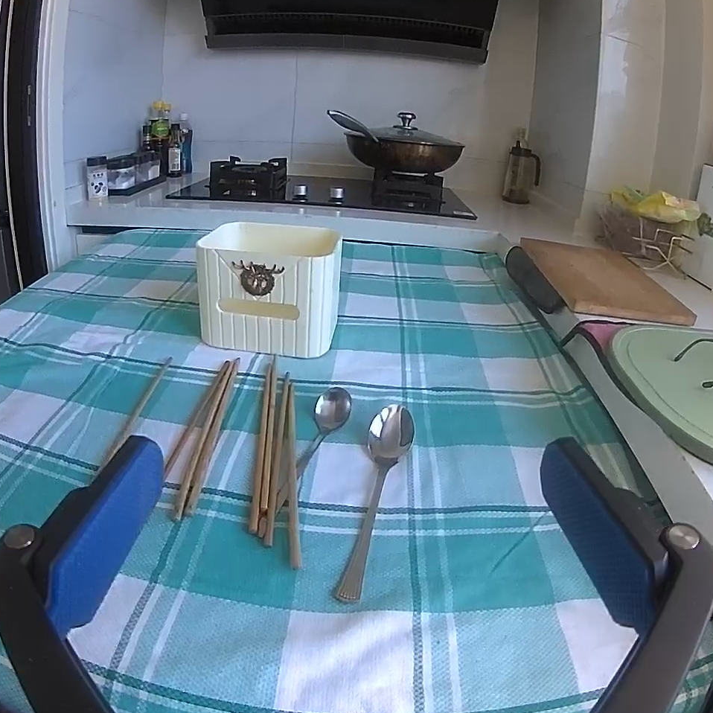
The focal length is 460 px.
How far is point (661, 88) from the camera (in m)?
0.83
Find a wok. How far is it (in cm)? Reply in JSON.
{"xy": [405, 149], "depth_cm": 103.6}
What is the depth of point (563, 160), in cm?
107.9
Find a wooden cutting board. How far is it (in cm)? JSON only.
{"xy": [595, 280], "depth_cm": 61.8}
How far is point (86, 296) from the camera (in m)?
0.62
